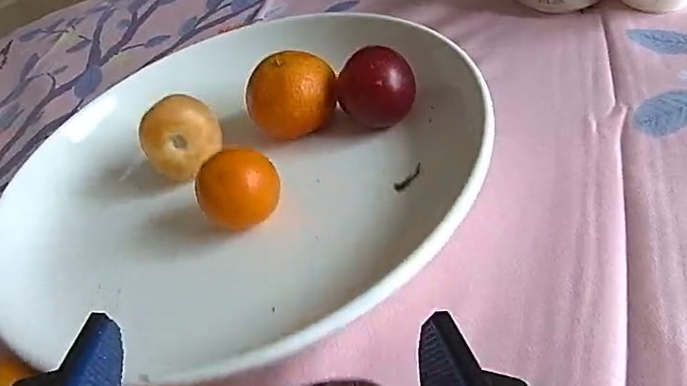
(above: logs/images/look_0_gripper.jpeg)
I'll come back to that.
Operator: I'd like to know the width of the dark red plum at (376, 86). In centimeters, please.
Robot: ~3.7 cm
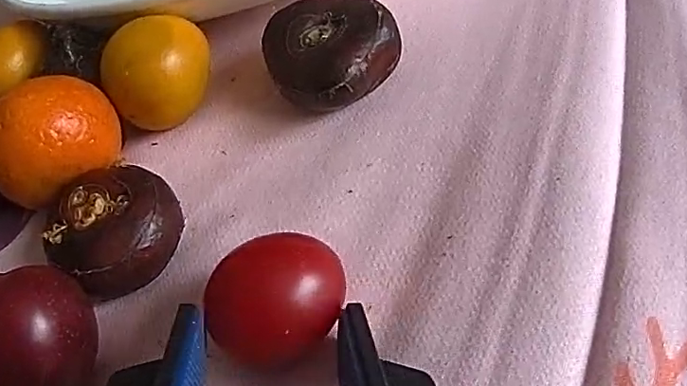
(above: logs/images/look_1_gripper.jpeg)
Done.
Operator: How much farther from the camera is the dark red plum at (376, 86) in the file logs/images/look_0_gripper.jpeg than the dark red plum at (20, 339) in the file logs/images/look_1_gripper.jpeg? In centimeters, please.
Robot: 14.4 cm
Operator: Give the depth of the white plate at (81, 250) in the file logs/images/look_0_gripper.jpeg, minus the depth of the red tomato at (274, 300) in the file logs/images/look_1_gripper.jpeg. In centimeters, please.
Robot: 17.5 cm
